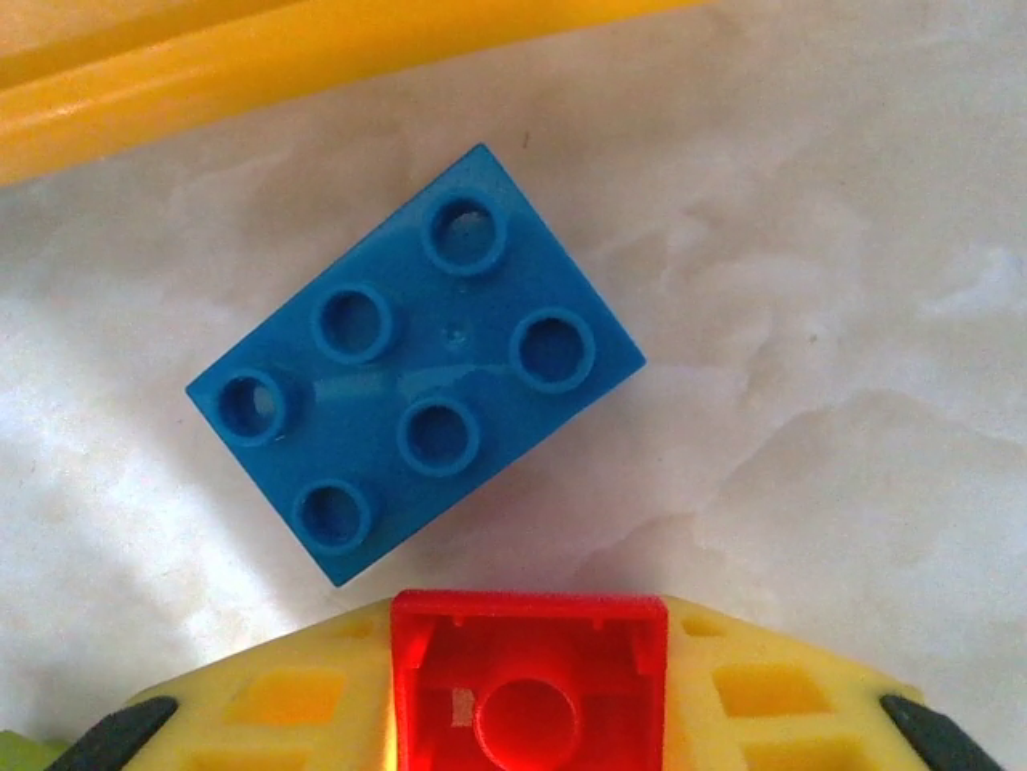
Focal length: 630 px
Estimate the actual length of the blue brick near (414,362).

It measures roughly 4.6 cm.

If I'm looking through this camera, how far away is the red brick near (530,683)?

About 7.4 cm from the camera.

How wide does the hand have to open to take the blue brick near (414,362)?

Around 3.1 cm, I'd say.

